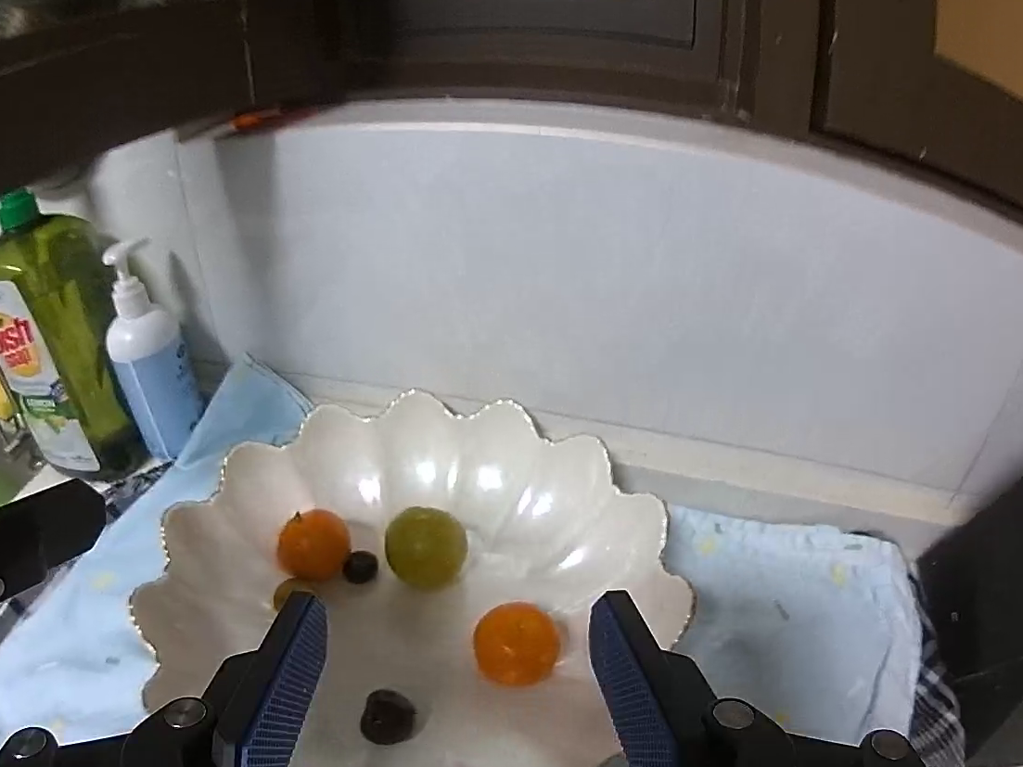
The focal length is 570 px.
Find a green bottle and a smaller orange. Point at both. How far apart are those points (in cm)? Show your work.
Green bottle: pixel (40, 279), depth ≈ 31.4 cm
Smaller orange: pixel (519, 644), depth ≈ 27.1 cm
Offset in the image plane ≈ 39.3 cm
Depth offset = 31.4 - 27.1 = 4.3 cm
Straight-line distance = √(offset in the image plane² + depth offset²) = √(39.3² + 4.3²) = 39.5 cm
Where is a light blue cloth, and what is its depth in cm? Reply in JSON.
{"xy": [808, 627], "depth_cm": 29.2}
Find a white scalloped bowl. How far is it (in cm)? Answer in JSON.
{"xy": [493, 760], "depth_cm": 24.8}
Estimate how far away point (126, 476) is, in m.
0.425
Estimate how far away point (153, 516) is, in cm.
39.0
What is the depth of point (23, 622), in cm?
30.5
